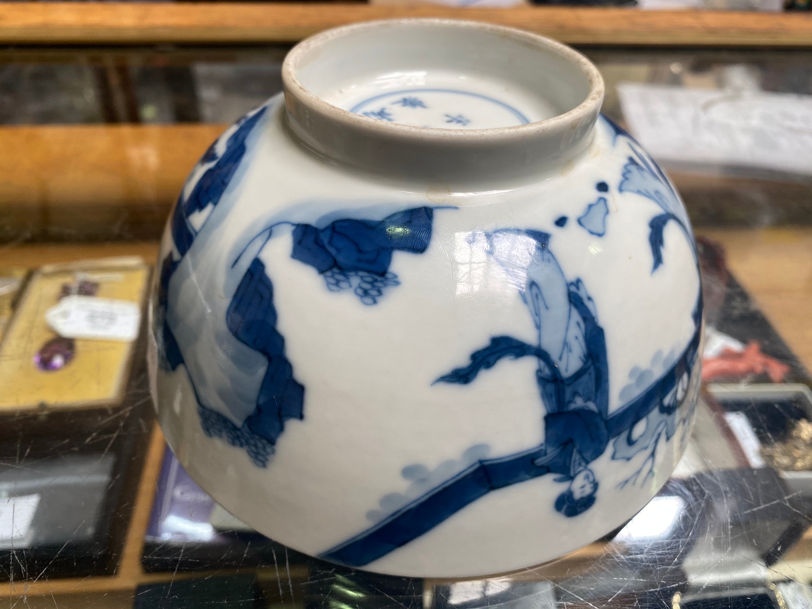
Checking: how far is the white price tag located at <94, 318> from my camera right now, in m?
about 0.364 meters
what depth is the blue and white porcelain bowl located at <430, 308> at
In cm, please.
about 20.6 centimeters
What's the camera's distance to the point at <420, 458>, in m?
about 0.207 meters
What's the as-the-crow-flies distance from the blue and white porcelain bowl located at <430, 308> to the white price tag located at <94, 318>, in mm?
about 199 millimeters
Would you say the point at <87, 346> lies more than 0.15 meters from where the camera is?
yes
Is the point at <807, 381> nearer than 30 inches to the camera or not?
yes
